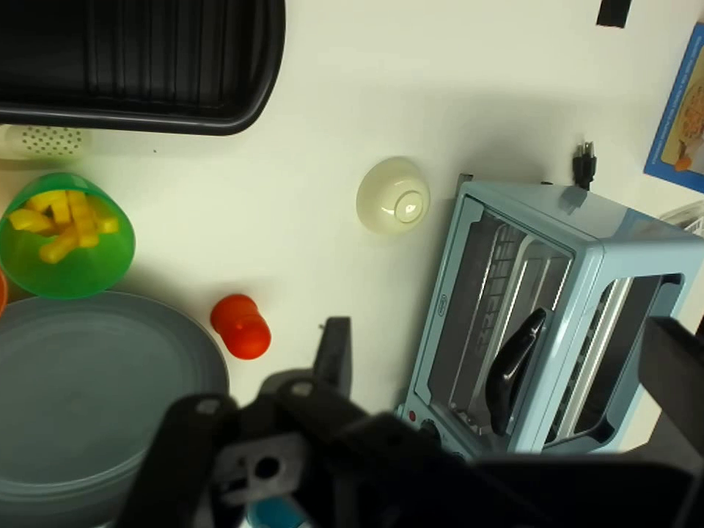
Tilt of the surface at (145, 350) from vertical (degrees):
84 degrees
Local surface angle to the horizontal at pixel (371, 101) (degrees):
0 degrees
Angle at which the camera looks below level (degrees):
52 degrees
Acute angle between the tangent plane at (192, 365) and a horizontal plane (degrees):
33 degrees
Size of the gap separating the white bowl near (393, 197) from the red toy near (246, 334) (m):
0.132 metres
